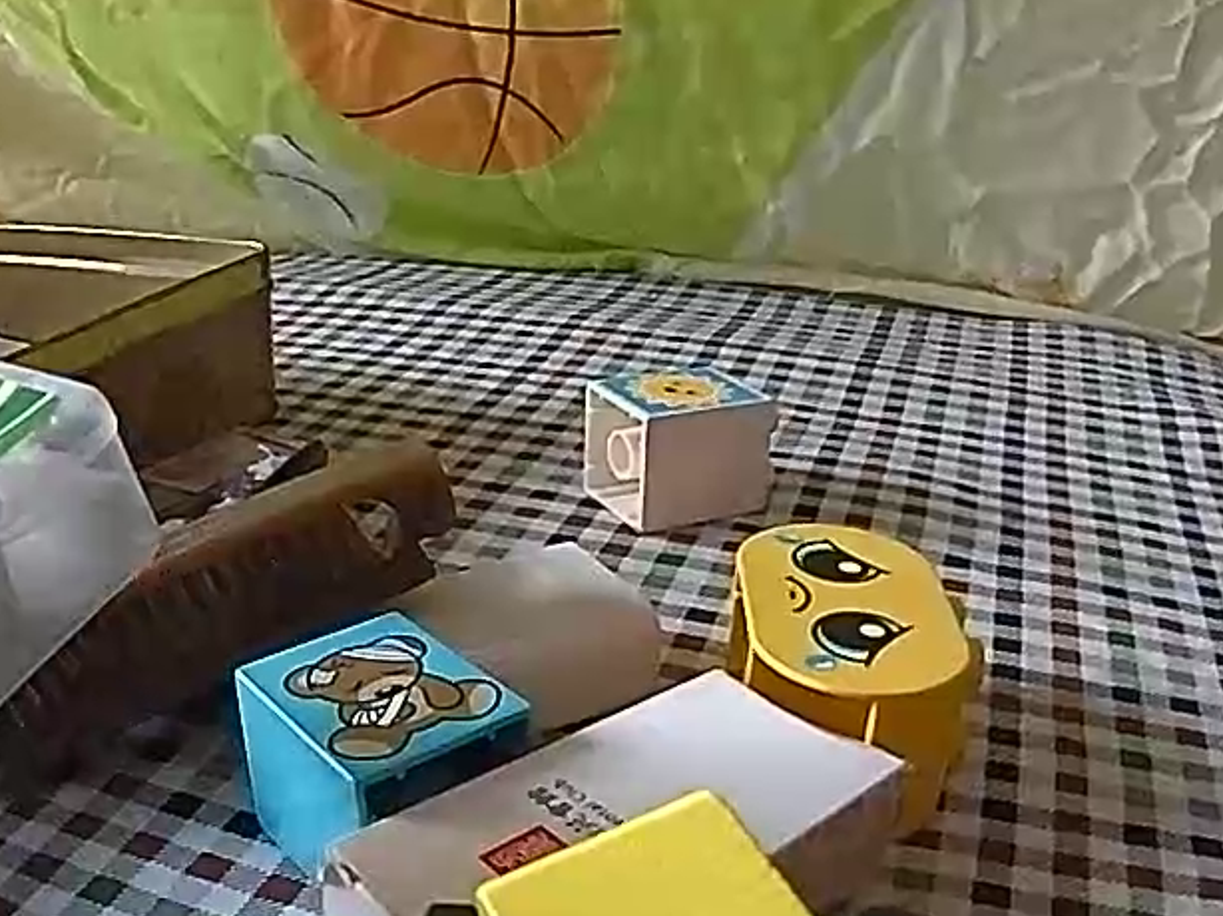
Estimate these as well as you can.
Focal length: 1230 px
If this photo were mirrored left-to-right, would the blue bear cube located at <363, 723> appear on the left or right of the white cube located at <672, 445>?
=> right
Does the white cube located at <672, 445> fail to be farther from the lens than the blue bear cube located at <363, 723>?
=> no
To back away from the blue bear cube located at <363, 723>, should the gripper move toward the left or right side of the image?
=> right
